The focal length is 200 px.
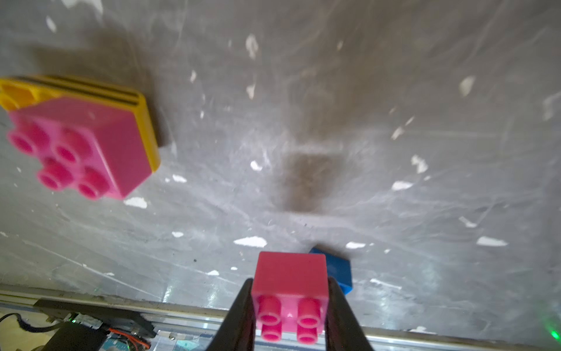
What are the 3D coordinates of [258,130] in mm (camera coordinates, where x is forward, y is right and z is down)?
(102, -14, -22)

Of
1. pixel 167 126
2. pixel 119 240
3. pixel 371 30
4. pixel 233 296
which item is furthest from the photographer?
pixel 233 296

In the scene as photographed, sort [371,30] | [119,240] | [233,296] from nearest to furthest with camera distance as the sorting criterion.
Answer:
[371,30] < [119,240] < [233,296]

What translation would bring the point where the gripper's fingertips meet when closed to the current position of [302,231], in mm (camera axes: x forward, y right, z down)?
(46, 11, -14)

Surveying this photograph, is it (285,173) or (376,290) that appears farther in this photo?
(376,290)

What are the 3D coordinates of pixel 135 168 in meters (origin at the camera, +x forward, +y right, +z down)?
(0.090, -0.069, -0.004)

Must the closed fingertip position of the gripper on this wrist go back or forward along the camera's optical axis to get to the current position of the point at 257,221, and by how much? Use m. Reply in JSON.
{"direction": "forward", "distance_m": 0.047}

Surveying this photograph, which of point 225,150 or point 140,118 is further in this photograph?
point 225,150

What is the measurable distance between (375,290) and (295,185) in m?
0.12

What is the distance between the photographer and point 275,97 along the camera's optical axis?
9.2 centimetres

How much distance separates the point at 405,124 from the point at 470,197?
58mm

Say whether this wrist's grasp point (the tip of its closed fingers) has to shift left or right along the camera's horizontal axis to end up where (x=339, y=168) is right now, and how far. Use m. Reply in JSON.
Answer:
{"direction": "right", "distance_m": 0.028}

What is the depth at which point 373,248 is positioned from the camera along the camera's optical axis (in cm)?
14.0

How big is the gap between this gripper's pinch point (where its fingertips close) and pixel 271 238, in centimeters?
5.7

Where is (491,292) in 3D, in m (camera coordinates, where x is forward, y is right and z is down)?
(0.150, 0.156, 0.083)

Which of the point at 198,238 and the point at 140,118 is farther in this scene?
the point at 198,238

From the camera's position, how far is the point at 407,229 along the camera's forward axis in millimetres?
126

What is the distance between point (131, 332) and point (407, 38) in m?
0.47

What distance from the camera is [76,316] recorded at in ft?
0.93

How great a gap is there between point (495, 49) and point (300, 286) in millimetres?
110

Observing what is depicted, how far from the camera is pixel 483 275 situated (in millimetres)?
140

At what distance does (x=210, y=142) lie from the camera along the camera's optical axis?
0.363ft

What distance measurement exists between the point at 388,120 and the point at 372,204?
48 millimetres

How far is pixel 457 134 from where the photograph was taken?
8.9 centimetres

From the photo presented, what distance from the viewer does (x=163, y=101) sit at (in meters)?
0.10

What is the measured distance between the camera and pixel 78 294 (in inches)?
11.30

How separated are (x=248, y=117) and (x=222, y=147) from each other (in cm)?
2.4
